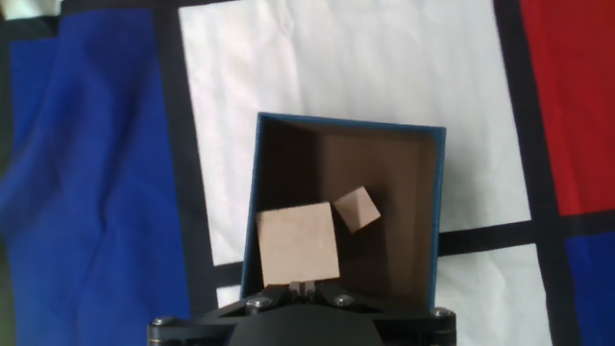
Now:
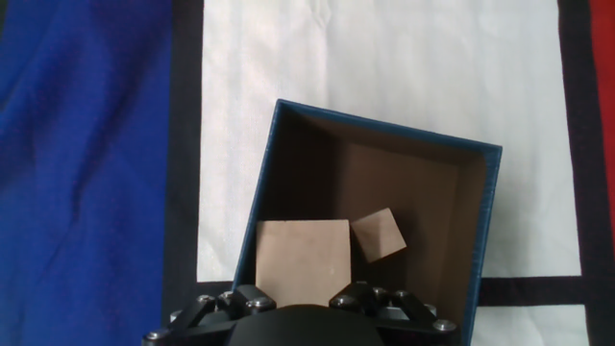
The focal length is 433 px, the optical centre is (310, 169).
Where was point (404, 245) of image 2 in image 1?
[378, 215]
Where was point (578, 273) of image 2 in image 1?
[529, 218]
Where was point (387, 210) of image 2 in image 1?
[362, 188]
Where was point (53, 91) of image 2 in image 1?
[66, 125]
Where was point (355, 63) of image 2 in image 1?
[321, 65]
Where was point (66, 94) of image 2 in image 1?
[78, 126]
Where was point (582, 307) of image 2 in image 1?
[534, 245]
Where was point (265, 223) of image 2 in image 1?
[262, 213]
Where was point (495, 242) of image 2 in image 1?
[456, 202]
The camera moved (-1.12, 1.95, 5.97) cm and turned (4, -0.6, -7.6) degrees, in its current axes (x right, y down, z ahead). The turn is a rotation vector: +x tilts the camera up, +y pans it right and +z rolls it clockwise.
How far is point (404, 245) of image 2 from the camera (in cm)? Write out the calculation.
Same point in image 1: (378, 215)
Lens distortion: small
With the camera's turn undone = (378, 215) rotated by (-4, 0.6, 7.6) degrees = (375, 255)
Shift in x = 375 − 404 = -29 px
Pixels from centre = 375 − 310 = 65 px
Depth = (focal length × move right − pixels from centre × move ahead) / shift = (433 × (-1.12) − 65 × 5.97) / (-29) = (-484.96 − 388.05) / (-29) = -873.01 / (-29) = 30.1 cm
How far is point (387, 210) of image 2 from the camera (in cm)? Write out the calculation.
Same point in image 1: (362, 188)
Lens distortion: small
With the camera's turn undone = (362, 188) rotated by (-4, 0.6, 7.6) degrees = (362, 225)
Shift in x = 362 − 387 = -25 px
Pixels from centre = 362 − 310 = 52 px
Depth = (focal length × move right − pixels from centre × move ahead) / shift = (433 × (-1.12) − 52 × 5.97) / (-25) = (-484.96 − 310.44) / (-25) = -795.4 / (-25) = 31.8 cm
